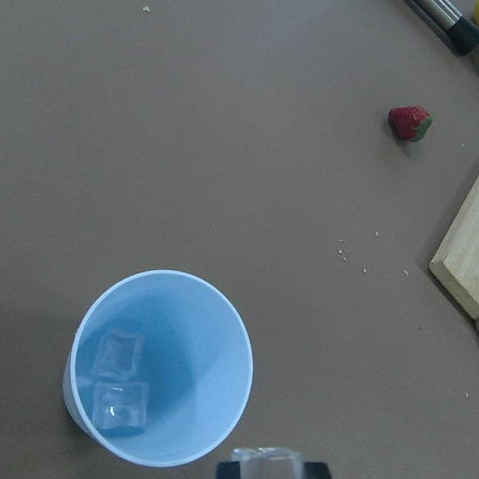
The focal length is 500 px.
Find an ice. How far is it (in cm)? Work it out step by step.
Position in the image: (118, 403)
Endpoints: (93, 406), (145, 406)
Size in the image = 145 - 93 = 52 px
Real size ~ 2.7 cm
Depth = focal length * real size / size in the image = 500 * 2.7 / 52 = 26.0 cm
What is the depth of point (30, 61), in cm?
31.6
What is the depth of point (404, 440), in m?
0.342
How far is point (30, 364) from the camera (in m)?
0.254
